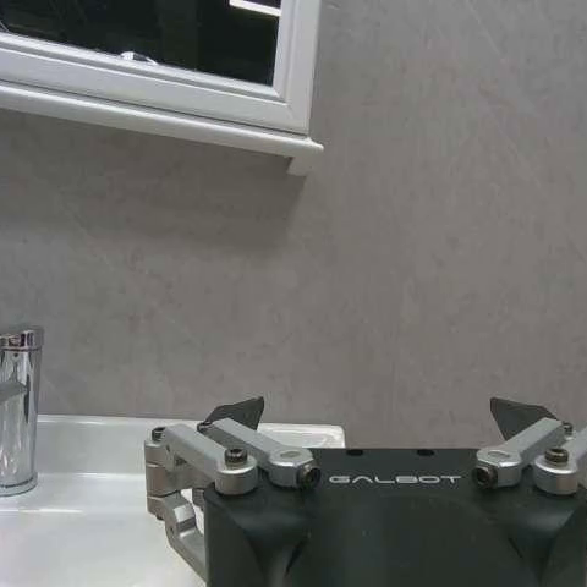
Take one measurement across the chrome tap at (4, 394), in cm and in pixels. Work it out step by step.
Physical size ≈ 19.4 cm
Endpoints: (0, 496), (8, 327)
Apparent size = √((8 − 0)² + (496 − 327)²) = 169 px
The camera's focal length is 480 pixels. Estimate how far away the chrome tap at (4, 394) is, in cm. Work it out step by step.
Depth = focal length × physical size / apparent size = 480 × 19.4 / 169 = 55.1 cm
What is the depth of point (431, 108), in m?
0.750
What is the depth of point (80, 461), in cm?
60.7
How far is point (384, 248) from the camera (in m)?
0.735
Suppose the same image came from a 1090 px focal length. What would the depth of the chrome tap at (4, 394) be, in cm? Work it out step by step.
Depth = focal length × physical size / apparent size = 1090 × 19.4 / 169 = 125.1 cm
